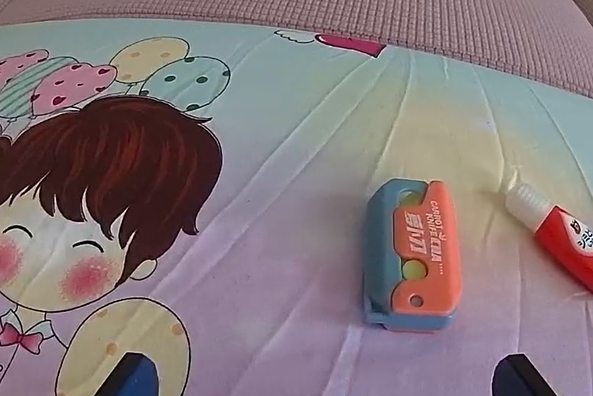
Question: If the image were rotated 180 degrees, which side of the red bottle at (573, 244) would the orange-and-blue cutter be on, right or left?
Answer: right

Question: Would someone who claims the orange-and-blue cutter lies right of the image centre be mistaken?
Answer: no

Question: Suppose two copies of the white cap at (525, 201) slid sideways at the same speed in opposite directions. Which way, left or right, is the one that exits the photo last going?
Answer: left

